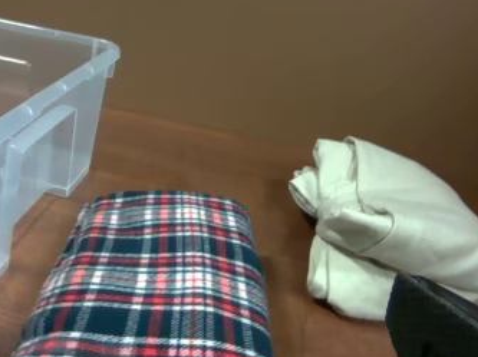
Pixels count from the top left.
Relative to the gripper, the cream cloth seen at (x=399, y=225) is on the right.
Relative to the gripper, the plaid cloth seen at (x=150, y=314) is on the left.
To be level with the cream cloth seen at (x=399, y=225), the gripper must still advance 0.205 m.
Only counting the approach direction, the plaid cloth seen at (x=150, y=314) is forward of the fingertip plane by 0.118 m.
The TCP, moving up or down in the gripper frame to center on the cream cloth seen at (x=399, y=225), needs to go 0.134 m down.
